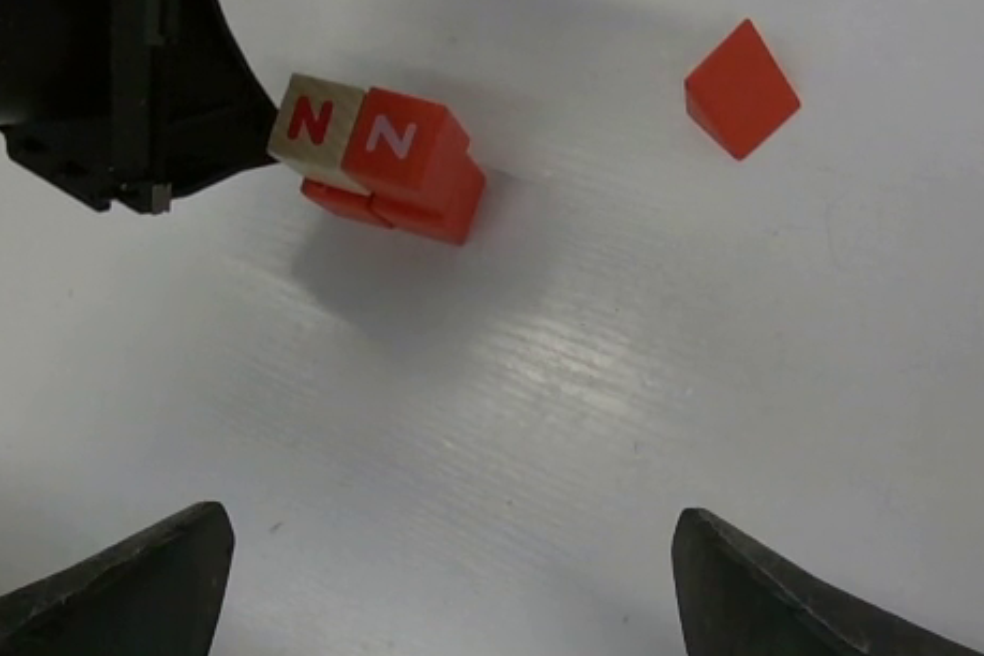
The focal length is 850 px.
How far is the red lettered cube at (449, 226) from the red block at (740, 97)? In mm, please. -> roughly 112 millimeters
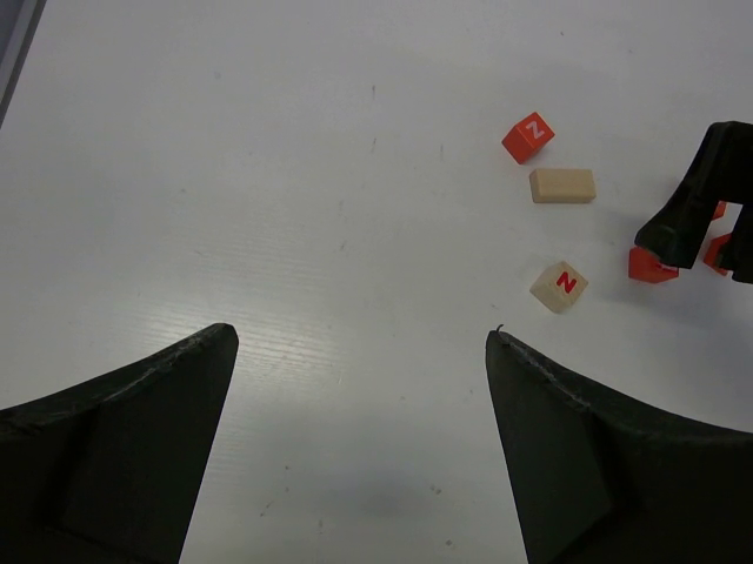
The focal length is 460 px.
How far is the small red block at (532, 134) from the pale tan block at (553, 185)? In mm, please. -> roughly 50 millimeters
